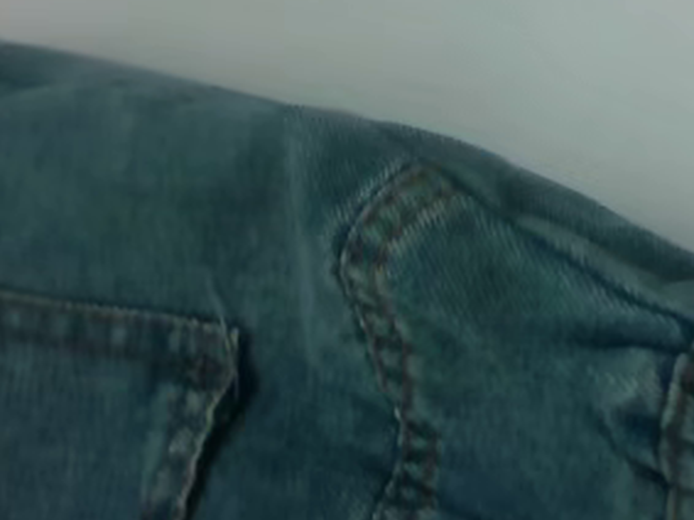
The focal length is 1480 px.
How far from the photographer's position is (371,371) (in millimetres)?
258

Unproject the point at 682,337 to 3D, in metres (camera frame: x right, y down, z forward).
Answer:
(0.052, 0.012, 0.225)

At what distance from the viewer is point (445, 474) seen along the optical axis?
24.9cm

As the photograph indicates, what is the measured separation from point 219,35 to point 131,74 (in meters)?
0.023

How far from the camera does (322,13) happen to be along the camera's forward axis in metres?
0.332

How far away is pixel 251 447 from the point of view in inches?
10.57

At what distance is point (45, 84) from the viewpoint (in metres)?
0.326

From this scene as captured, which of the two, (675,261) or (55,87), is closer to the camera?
(675,261)

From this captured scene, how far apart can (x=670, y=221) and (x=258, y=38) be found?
0.106 metres

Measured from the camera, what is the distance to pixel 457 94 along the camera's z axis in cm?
31.2

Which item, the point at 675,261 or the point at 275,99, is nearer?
the point at 675,261

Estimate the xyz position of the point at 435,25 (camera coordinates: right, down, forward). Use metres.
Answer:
(0.019, -0.051, 0.321)

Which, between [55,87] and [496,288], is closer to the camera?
[496,288]

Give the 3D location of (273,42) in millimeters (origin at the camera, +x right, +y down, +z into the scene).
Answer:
(-16, -48, 333)

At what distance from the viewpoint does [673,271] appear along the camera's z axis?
23.8 cm

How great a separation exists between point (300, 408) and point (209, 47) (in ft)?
0.348

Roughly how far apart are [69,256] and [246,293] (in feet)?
0.131

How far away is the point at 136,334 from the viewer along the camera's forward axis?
0.931 feet

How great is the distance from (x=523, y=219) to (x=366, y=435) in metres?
0.047

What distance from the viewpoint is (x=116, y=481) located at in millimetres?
274

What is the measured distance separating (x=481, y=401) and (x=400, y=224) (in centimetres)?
3.5
